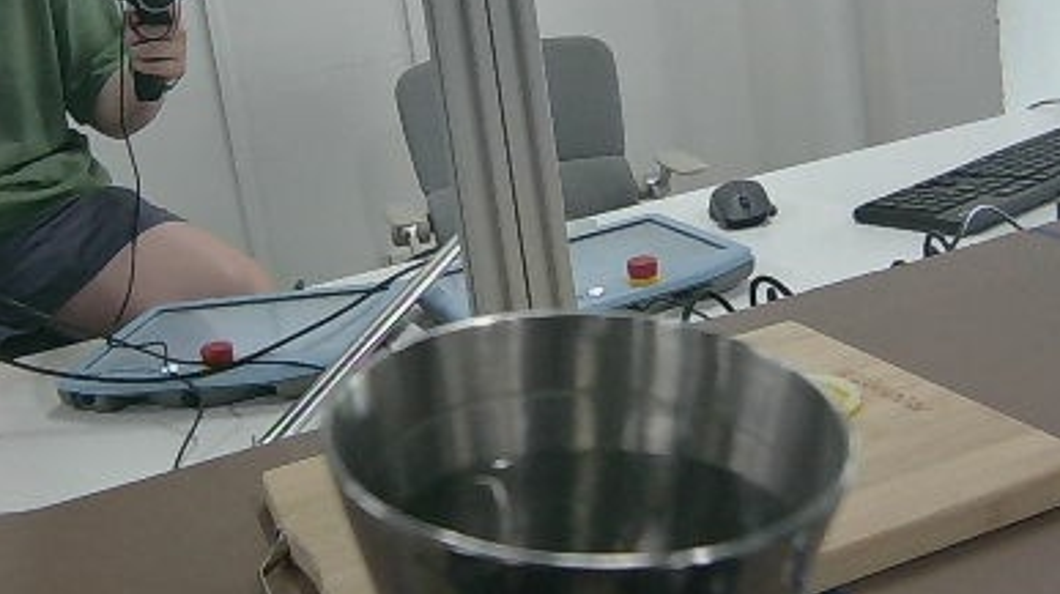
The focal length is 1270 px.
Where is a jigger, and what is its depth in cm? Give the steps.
Position in the image: (598, 592)
Edges: (368, 565), (806, 565)
Size in pixels = 806 - 368 = 438 px
Actual size ≈ 6.4 cm
Distance = focal length * actual size / size in pixels = 1270 * 6.4 / 438 = 18.6 cm
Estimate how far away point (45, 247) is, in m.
1.586
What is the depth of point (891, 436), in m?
0.601
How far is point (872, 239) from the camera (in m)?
1.310
